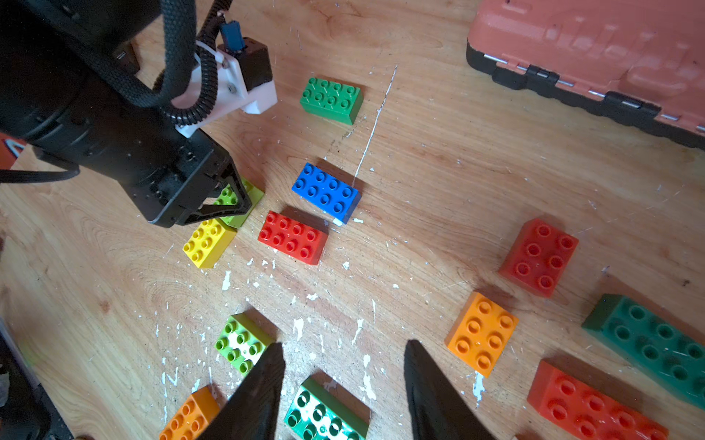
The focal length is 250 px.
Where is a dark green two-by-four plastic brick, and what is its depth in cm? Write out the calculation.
Position in the image: (331, 99)
Endpoints: (303, 91), (360, 108)
Span in the image = sqrt((360 - 303)^2 + (108 - 91)^2) = 59 px
Actual span: about 6.6 cm
Distance from the camera = focal length * actual span / span in the image = 250 * 6.6 / 59 = 28.0 cm
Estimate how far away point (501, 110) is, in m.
0.24
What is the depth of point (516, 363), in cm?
19.4
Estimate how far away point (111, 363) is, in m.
0.29
